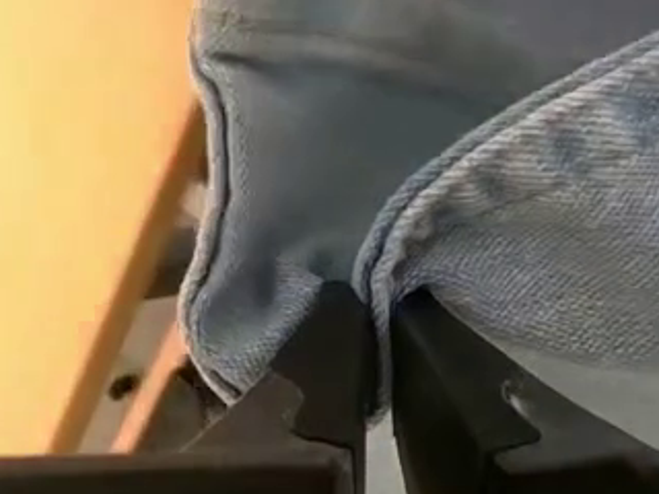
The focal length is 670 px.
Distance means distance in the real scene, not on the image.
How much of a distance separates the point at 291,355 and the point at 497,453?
2.9 cm

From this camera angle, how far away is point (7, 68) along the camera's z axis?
1.258 feet

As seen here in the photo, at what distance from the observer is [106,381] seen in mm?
386

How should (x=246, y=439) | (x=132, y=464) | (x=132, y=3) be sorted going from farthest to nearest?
(x=132, y=3), (x=246, y=439), (x=132, y=464)

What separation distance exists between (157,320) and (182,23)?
16.3 centimetres

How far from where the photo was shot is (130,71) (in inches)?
13.21

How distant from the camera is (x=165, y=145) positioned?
12.99 inches

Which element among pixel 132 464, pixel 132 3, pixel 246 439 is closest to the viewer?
pixel 132 464

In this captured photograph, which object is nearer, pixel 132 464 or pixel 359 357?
pixel 132 464

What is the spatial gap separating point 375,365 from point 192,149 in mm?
261

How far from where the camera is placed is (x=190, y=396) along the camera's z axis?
13.21 inches

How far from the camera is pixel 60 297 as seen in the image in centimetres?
37.5

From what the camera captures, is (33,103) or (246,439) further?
(33,103)

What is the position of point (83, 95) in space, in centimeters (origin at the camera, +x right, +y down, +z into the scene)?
(-13.4, -8.2, 35.3)

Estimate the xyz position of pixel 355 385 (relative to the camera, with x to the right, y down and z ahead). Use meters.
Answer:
(0.003, 0.015, 0.073)

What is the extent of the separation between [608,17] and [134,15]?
22.4 cm

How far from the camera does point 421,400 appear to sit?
0.082m

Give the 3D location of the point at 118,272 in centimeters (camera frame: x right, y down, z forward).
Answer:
(-11.2, 1.3, 35.2)

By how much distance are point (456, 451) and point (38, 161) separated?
0.362 metres

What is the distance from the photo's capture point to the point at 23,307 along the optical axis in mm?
391

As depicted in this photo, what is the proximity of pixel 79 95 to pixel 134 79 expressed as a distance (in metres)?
0.042

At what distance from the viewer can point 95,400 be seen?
0.389 m
